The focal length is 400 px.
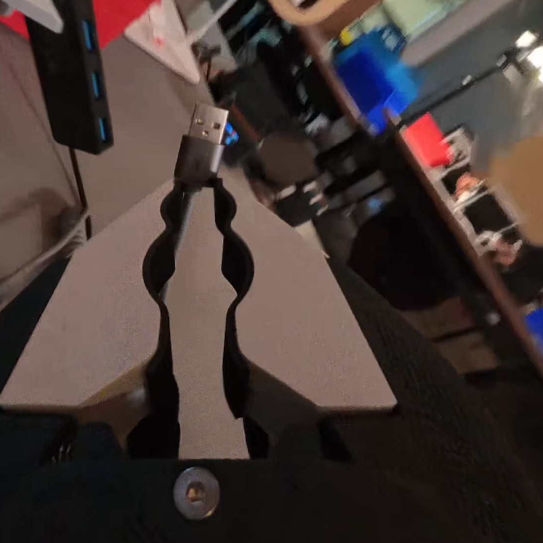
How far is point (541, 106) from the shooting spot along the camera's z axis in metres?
1.549

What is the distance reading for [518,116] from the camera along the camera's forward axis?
3497mm

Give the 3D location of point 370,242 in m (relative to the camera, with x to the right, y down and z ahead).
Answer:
(0.444, -0.167, 2.044)

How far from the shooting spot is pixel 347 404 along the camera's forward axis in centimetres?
7.1

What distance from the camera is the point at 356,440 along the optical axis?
2.63 inches

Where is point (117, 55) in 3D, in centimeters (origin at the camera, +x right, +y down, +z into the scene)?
(-17.5, -24.4, 39.2)

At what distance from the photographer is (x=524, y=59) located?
146.8cm

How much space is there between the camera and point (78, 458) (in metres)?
0.057

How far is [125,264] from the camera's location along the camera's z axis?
0.089 metres

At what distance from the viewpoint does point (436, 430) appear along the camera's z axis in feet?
0.230

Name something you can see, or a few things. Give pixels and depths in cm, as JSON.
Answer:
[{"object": "plug", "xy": [200, 149], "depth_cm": 14.2}]

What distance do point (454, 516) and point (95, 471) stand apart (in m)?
0.046
